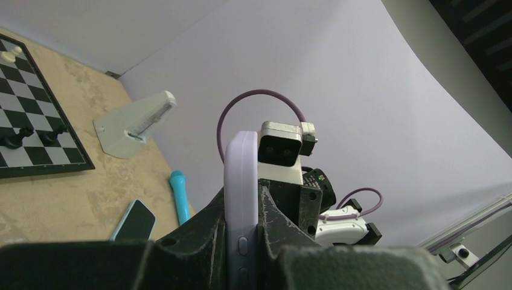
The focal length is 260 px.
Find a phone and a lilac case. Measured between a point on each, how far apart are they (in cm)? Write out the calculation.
Phone: pixel (136, 226), depth ~ 55.2 cm
Lilac case: pixel (240, 160), depth ~ 9.4 cm
Difference across the image ~ 30.6 cm
Depth difference = 55.2 - 9.4 = 45.8 cm
Total distance = sqrt(difference across the image**2 + depth difference**2) = sqrt(30.6**2 + 45.8**2) = 55.1 cm
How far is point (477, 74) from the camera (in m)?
1.96
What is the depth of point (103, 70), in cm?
87.9
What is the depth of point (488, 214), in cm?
72.7
